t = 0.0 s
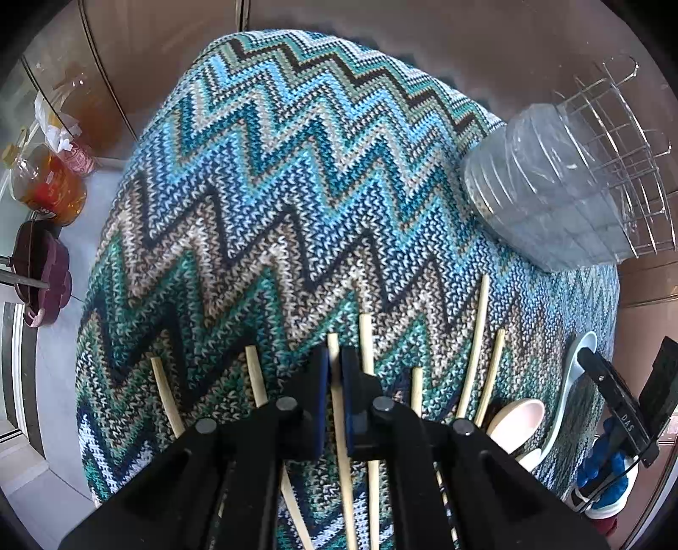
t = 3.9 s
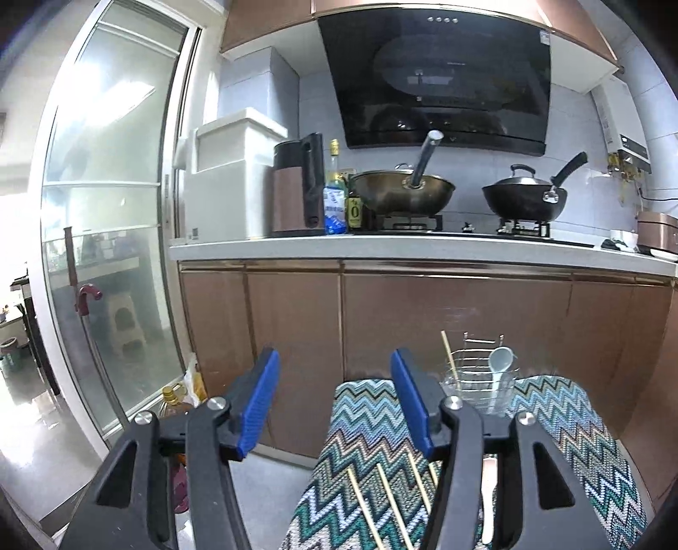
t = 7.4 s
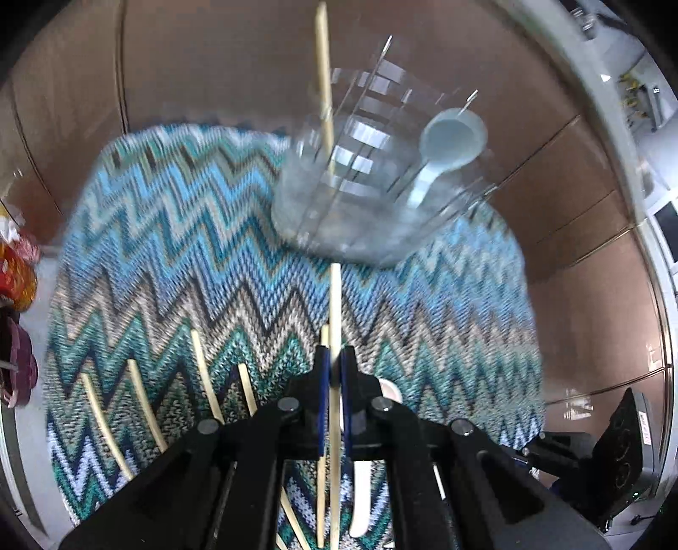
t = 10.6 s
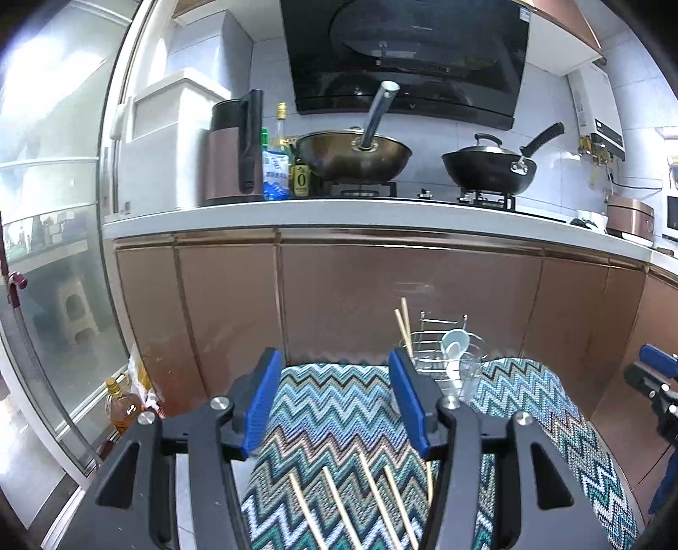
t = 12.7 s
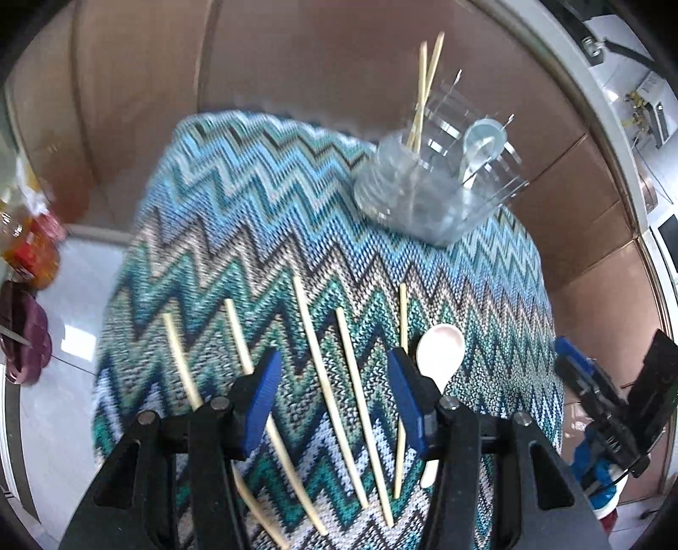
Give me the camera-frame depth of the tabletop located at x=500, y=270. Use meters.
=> 0.321
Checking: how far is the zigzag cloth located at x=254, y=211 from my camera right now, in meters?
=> 0.219
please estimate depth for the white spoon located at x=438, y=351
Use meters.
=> 0.213
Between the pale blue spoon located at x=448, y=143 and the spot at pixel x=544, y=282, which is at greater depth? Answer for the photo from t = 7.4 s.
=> spot at pixel x=544, y=282
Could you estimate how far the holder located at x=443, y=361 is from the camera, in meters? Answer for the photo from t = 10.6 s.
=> 0.361
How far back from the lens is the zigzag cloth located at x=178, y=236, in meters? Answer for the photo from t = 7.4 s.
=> 0.185
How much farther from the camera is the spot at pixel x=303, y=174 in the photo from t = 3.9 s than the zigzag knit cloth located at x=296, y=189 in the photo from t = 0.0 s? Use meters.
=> 0.474
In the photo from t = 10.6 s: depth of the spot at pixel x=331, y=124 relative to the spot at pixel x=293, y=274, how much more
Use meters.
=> 0.404
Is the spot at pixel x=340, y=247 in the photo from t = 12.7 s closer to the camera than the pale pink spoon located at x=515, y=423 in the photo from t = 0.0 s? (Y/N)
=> N
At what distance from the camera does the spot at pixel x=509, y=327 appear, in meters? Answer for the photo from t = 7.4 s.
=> 0.290
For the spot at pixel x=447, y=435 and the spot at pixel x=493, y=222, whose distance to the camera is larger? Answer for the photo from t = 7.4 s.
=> spot at pixel x=493, y=222
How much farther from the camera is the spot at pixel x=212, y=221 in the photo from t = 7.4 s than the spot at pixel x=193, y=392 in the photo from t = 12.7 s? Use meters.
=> 0.058
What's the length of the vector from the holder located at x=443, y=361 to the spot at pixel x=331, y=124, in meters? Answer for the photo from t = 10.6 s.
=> 0.958
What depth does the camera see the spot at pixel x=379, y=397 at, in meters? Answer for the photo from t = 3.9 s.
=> 0.530
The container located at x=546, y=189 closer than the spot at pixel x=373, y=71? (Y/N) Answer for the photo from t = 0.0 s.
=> Y
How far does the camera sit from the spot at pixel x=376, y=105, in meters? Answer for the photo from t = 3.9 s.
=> 0.825
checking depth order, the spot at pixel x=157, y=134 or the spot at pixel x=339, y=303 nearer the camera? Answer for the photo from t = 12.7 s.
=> spot at pixel x=339, y=303
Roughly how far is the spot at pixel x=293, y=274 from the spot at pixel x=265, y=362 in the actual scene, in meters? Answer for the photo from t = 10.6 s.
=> 0.406
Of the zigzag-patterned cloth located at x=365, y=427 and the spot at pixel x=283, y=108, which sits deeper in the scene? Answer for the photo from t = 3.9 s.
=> spot at pixel x=283, y=108
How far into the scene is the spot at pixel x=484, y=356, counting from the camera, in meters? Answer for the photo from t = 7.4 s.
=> 0.259
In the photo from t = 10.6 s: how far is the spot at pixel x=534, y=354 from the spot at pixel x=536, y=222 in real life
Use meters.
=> 0.339
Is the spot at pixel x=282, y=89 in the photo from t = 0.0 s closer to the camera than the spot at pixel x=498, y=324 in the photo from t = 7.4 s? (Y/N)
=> Y
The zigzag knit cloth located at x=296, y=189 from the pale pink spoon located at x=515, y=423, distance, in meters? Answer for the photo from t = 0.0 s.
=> 0.213
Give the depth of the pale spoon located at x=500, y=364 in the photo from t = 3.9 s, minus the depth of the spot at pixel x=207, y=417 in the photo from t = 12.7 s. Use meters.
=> 0.328
